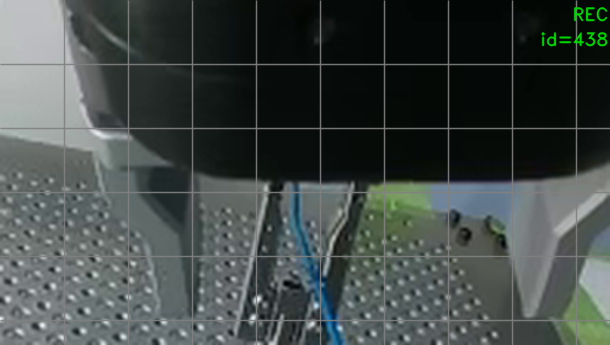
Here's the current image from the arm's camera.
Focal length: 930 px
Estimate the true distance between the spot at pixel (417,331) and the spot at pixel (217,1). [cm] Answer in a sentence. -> Taking depth into account, the spot at pixel (417,331) and the spot at pixel (217,1) are 49.3 centimetres apart.
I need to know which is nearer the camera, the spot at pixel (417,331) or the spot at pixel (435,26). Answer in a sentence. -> For the spot at pixel (417,331) versus the spot at pixel (435,26), closer to the camera is the spot at pixel (435,26).
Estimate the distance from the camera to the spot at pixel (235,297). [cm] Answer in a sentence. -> The picture puts the spot at pixel (235,297) at a depth of 54.6 centimetres.
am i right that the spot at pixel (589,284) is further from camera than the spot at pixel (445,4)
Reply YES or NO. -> YES
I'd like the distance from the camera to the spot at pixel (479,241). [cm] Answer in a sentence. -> The distance between the lens and the spot at pixel (479,241) is 70.7 centimetres.
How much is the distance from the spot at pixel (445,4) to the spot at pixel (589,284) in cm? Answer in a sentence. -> The spot at pixel (589,284) lies at a distance from the spot at pixel (445,4) of about 64.2 centimetres.
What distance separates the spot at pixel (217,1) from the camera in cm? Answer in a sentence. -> In this image, the depth of the spot at pixel (217,1) is roughly 8.0 centimetres.
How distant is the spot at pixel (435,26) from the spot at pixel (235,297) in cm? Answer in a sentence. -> The spot at pixel (235,297) and the spot at pixel (435,26) sit about 47.5 centimetres from each other.
